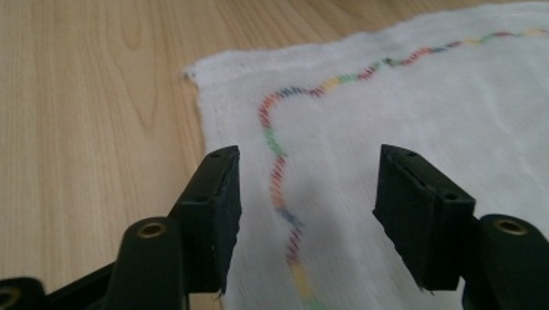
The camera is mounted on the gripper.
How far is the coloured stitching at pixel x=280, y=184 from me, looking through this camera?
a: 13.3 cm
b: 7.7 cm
a
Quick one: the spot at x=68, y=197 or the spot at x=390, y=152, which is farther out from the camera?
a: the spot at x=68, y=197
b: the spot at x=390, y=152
a
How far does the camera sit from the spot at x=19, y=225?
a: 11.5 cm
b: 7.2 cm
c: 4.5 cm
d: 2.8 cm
a
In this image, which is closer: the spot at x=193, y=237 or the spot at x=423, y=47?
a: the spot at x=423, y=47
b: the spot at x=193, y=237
b
